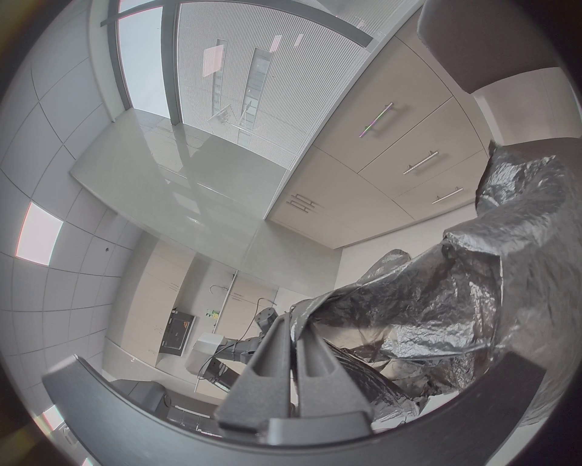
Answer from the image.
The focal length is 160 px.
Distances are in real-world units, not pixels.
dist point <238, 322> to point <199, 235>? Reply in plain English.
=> 5.9 ft or so.
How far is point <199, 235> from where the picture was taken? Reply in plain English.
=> Roughly 3.3 ft.
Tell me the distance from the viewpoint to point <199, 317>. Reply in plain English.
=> Somewhere near 7.3 ft.
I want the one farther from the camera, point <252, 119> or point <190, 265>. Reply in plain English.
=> Point <190, 265> is the farther one.
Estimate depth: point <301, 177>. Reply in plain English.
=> Maybe 2.4 ft.
